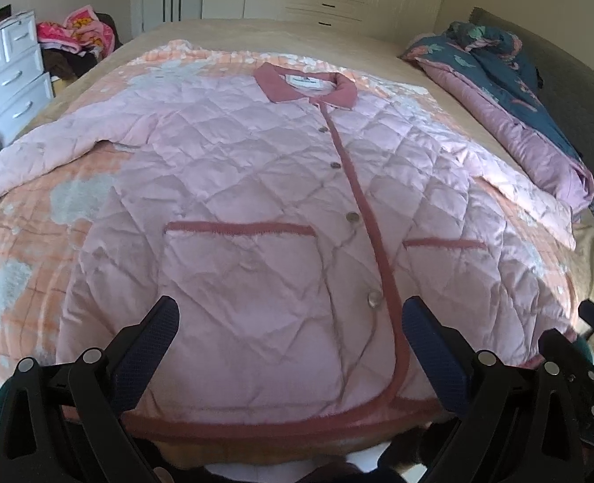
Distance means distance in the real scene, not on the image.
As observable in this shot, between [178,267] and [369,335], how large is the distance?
0.176 m

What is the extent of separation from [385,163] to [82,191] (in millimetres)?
448

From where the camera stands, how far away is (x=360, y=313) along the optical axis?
233 mm

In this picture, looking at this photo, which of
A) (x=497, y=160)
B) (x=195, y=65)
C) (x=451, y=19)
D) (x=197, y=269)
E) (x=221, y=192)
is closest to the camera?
(x=197, y=269)

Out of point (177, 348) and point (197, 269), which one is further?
point (197, 269)

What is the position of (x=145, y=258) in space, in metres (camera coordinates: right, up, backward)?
(-0.135, -0.017, -0.218)

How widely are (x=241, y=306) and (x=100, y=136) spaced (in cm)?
32.8

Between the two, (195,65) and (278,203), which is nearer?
(278,203)

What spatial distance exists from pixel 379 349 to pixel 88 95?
73.9 centimetres

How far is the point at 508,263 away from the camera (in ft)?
0.956

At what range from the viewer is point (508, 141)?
25.52 inches

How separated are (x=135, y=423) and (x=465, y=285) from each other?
346 millimetres

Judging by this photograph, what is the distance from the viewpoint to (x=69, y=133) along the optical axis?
29.9 cm

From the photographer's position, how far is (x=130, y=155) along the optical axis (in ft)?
1.121

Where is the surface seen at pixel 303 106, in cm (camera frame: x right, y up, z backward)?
(1.4, 25.5, -47.1)

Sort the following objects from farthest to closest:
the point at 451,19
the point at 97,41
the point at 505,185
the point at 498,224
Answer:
the point at 451,19, the point at 97,41, the point at 505,185, the point at 498,224

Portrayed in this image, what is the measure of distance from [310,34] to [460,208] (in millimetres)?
1264

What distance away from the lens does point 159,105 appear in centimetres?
37.7

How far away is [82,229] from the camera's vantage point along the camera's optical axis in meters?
0.250

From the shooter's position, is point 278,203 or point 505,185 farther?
point 505,185

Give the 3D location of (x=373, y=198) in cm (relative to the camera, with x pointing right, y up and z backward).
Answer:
(9.6, 5.3, -33.2)

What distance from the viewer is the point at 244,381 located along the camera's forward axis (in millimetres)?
182

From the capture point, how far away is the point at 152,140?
331 mm
